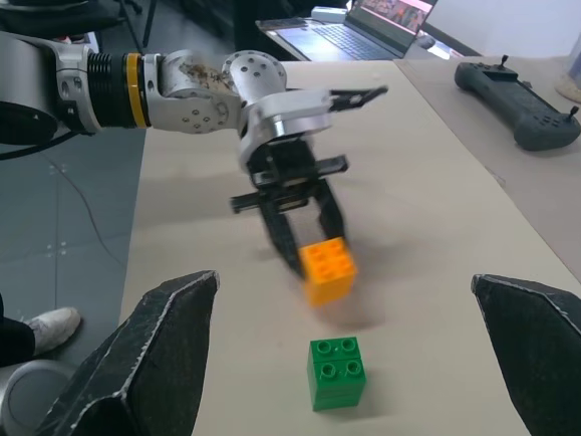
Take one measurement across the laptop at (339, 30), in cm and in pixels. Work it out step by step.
Real size ≈ 42.4 cm
Endpoints: (276, 32), (420, 29)
Size in the image = √((420 − 276)² + (32 − 29)²) = 144 px
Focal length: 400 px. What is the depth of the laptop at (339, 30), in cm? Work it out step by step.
Distance = focal length × real size / size in the image = 400 × 42.4 / 144 = 117.8 cm
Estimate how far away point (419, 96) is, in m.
0.589
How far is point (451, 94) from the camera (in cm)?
60.6
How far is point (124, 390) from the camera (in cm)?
5.6
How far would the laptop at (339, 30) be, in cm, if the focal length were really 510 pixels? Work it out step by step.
Distance = focal length × real size / size in the image = 510 × 42.4 / 144 = 150.2 cm
